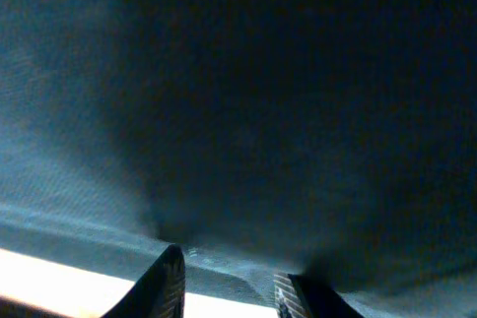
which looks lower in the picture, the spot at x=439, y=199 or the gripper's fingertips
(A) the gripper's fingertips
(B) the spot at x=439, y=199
A
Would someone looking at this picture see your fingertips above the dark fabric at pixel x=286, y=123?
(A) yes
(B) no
B
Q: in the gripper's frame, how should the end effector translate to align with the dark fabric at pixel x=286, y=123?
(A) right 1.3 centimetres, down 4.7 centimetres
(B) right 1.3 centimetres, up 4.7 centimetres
B
